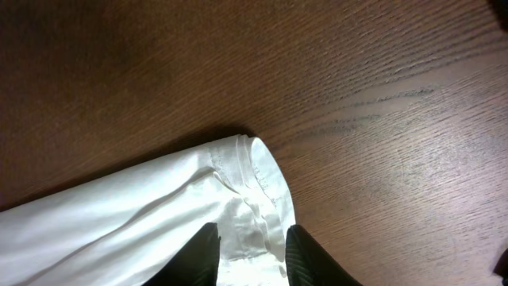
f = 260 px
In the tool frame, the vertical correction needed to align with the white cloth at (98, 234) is 9.2 cm down.
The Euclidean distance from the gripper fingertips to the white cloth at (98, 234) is 18.7 cm.
